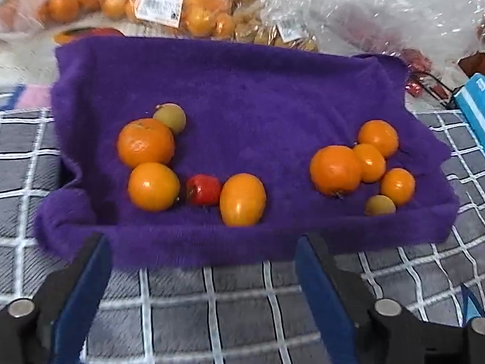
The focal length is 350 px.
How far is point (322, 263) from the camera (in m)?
0.09
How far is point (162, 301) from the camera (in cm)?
20.3
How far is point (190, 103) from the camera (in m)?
0.32
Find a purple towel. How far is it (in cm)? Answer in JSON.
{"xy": [261, 110], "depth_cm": 33.2}
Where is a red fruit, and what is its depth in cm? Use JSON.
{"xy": [202, 189], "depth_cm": 24.1}
